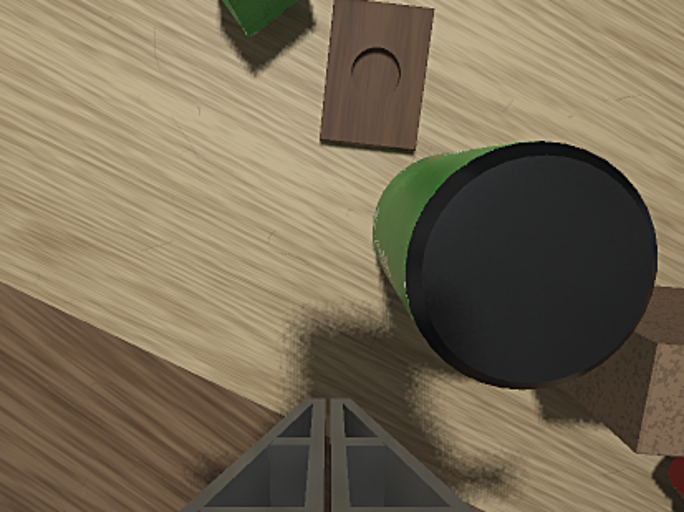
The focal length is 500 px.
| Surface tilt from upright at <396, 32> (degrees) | 90 deg |
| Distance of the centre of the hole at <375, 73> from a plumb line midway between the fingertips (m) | 0.10 metres |
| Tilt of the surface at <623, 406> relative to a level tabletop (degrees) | 90 deg |
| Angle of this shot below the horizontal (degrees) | 80 deg |
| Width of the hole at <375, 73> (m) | 0.02 metres |
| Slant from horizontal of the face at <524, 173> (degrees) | 0 deg |
